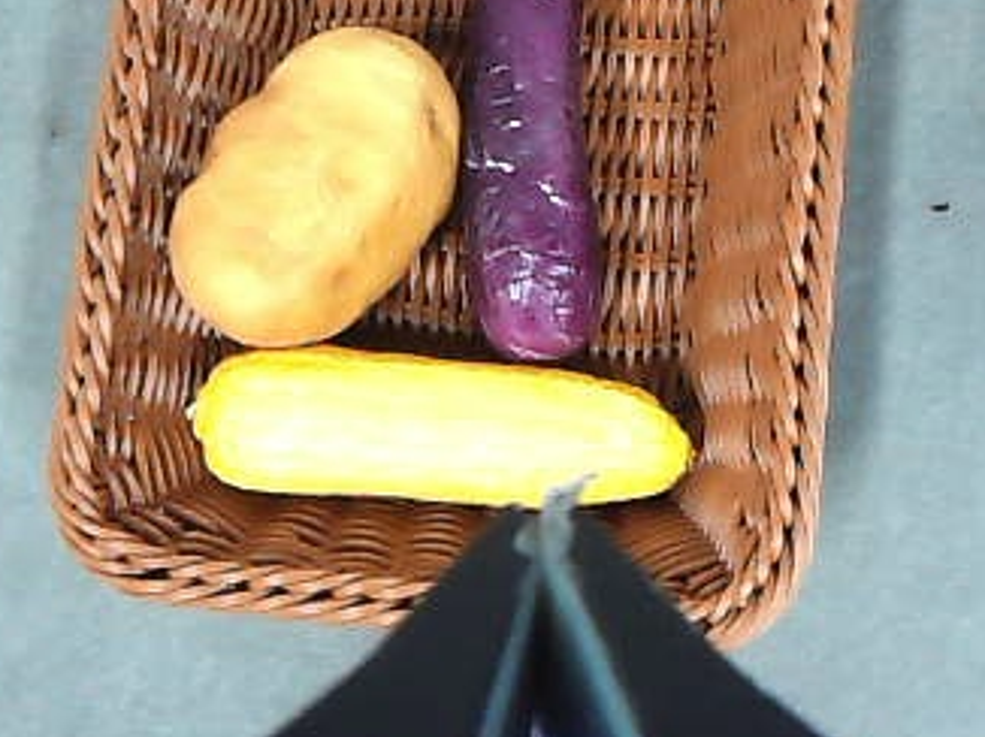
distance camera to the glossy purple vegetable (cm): 36.0
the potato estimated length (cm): 8.9
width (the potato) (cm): 6.2
